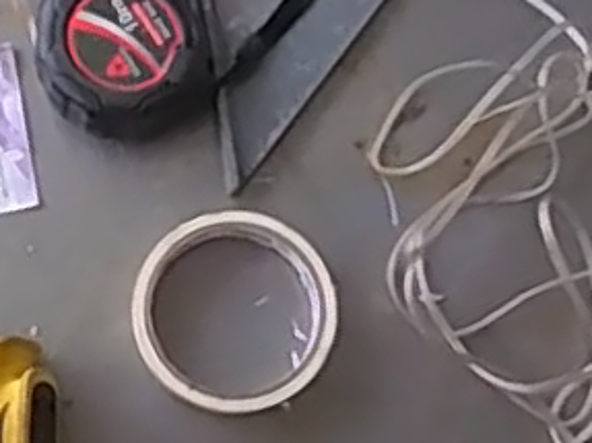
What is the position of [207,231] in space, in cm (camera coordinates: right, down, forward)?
(-4.1, 0.5, 54.4)

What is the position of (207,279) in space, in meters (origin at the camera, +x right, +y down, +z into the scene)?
(-0.042, 0.027, 0.551)

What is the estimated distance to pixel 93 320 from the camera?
1.787 ft

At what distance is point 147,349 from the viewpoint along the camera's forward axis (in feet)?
1.718

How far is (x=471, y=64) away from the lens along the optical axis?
1.940 feet

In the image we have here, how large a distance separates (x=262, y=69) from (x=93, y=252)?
0.397 feet

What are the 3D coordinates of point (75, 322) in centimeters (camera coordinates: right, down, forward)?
(-10.3, 4.8, 54.4)

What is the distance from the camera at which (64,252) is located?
0.549 meters

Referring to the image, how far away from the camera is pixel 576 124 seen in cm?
58.5

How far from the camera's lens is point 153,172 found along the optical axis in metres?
0.554

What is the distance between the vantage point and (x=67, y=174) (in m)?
0.555

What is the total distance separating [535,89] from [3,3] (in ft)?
0.855

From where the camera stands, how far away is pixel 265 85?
57.0cm

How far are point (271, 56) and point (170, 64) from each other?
5.9 cm

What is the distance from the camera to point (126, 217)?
0.552 m
